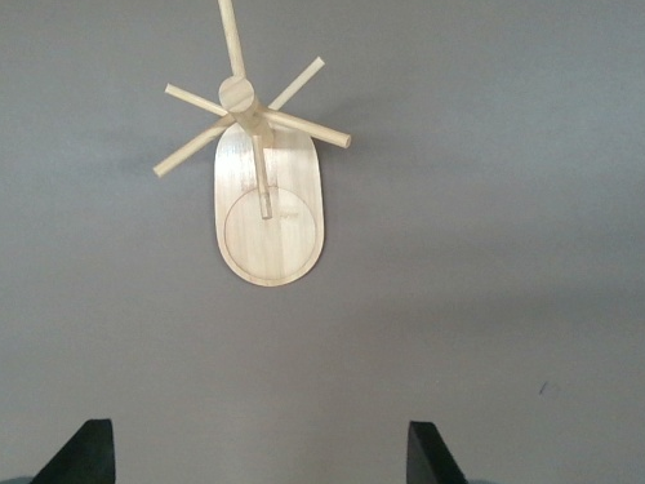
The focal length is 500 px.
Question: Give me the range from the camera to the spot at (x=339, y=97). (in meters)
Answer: 0.635 meters.

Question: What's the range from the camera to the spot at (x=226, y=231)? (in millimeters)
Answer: 635 millimeters.

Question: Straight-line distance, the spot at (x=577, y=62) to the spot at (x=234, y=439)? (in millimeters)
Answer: 659 millimeters.

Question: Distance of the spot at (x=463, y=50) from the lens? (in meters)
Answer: 0.637 meters.

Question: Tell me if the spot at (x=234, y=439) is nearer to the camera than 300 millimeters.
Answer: No.

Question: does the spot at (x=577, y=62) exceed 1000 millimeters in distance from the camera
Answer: No.

